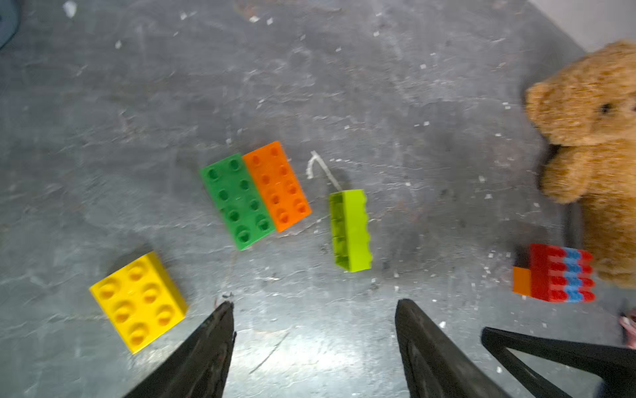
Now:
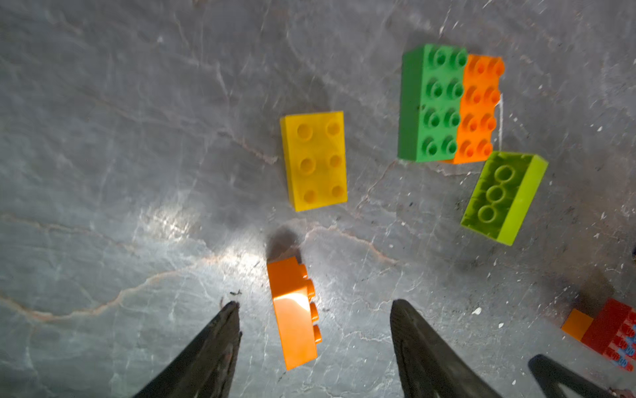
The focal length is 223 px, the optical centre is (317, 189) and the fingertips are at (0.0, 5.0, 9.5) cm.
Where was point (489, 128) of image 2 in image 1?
[293, 191]
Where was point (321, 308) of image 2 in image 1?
out of view
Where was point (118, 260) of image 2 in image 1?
out of view
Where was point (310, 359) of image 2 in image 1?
out of view
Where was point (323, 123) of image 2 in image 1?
[125, 275]
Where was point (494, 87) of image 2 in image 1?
[278, 164]
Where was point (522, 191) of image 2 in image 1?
[351, 222]
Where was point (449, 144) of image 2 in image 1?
[259, 224]
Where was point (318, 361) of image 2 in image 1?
out of view
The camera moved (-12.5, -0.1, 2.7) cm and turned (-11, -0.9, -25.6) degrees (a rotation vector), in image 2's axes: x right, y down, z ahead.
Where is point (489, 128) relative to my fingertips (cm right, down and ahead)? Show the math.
In image 1: (293, 191)
Lens distortion: small
Corrected for the turn = (293, 191) rotated by (11, 0.9, 25.6) degrees = (307, 139)
Parallax in x = 307 - 489 = -182 px
Pixels from centre = 307 - 317 = -10 px
Depth = (focal length * move right - pixels from centre * move ahead) / parallax = (223 * (-12.5) - (-10) * 2.7) / (-182) = (-2787.5 - (-27)) / (-182) = -2760.5 / (-182) = 15.2 cm
Right of the camera: about 11.8 cm
Down from the camera: about -3.9 cm
From the fingertips = (right, down, depth) - fingertips = (11.8, -3.9, 15.2) - (0.0, 5.0, 9.5) = (11.8, -8.9, 5.7) cm
Would the fingertips close on that exact spot? no
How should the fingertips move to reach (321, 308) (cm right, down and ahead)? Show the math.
In image 1: out of view, so can't triangulate
Depth: about 16.7 cm
Right of the camera: about 0.3 cm
Down from the camera: about 8.3 cm
From the fingertips = (right, down, depth) - fingertips = (0.3, 8.3, 16.7) - (0.0, 5.0, 9.5) = (0.3, 3.3, 7.2) cm
Would the fingertips close on that exact spot? no
